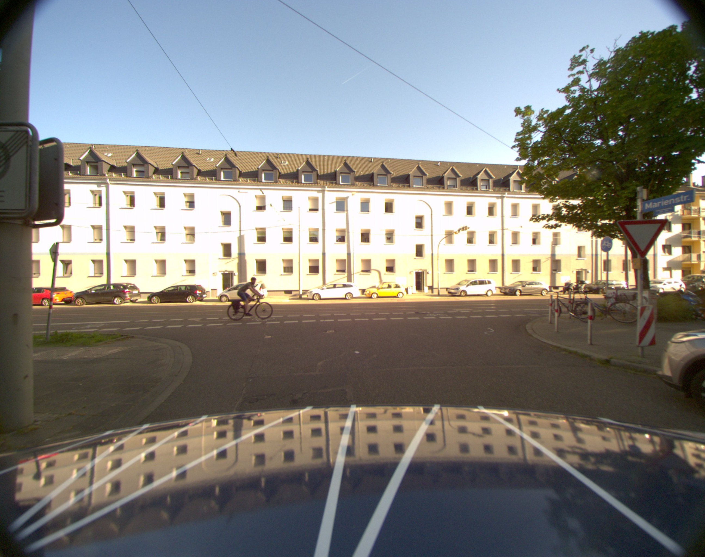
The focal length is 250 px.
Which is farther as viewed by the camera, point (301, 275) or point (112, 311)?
point (301, 275)

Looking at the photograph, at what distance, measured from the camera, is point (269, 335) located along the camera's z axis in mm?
7748

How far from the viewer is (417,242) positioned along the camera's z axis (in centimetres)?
2573

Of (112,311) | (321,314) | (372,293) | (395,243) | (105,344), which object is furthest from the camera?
(395,243)

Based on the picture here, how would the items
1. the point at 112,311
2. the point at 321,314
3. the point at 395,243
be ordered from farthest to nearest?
the point at 395,243, the point at 112,311, the point at 321,314

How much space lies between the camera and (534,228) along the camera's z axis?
2735 centimetres

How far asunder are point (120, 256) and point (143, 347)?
22.0 metres

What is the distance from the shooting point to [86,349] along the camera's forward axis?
624cm

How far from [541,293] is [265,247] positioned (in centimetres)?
2660

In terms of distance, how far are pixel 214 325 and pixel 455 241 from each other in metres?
23.9

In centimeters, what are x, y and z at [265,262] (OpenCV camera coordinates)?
(-865, -180, 2425)

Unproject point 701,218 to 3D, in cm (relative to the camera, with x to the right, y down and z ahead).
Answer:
(4272, -769, 3039)

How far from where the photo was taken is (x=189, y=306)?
55.2ft

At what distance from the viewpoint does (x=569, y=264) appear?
1098 inches

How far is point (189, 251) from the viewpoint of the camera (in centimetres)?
2299

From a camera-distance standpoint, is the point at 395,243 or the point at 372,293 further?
the point at 395,243

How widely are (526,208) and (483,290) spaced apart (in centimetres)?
1218

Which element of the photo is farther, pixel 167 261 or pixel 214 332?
pixel 167 261

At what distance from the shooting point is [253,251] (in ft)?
77.7

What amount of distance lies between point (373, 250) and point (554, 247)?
20570mm

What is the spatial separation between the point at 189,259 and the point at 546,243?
122 feet

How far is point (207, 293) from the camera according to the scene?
76.4 feet

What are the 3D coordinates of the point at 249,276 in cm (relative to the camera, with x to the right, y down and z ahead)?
(-994, -48, 2365)
